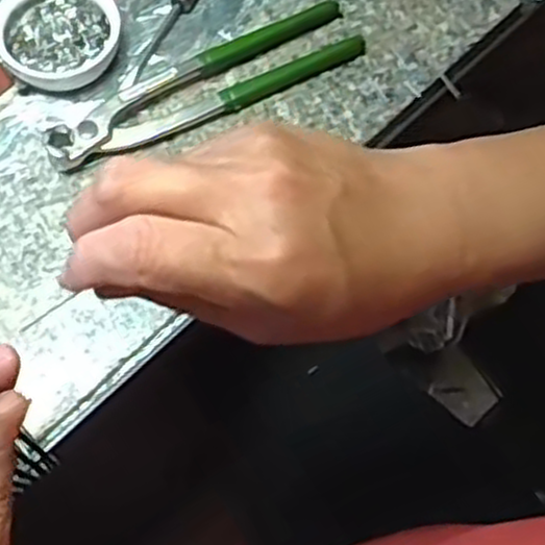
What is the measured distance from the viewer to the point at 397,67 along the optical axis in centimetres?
51.3

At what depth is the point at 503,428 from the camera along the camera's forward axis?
126.4 centimetres

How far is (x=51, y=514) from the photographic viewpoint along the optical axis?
982mm

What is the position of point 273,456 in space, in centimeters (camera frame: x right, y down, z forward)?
(0.0, 13.2, 59.4)

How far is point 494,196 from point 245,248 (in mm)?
103

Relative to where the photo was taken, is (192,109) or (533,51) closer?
(192,109)

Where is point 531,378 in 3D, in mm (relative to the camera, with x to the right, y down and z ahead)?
(380, 155, 1234)

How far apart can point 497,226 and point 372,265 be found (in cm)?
5.6

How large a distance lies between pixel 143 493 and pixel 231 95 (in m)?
0.670

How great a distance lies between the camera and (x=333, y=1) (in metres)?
0.525

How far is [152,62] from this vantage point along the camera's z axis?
19.49 inches

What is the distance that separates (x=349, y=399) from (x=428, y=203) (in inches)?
11.61

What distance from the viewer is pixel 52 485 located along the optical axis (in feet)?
3.266

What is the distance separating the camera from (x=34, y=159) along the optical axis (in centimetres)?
46.7

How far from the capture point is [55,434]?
0.412 m

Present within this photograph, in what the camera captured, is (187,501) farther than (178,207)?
Yes

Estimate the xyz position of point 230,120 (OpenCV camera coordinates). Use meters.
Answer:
(-0.025, -0.091, 0.488)

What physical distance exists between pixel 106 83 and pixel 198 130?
0.065m

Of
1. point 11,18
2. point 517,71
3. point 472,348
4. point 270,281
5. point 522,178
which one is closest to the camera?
point 270,281

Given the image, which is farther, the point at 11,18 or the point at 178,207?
the point at 11,18

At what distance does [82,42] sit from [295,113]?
0.136 metres

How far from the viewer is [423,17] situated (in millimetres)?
532

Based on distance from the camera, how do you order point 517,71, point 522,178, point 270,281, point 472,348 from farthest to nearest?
point 472,348 > point 517,71 > point 522,178 > point 270,281
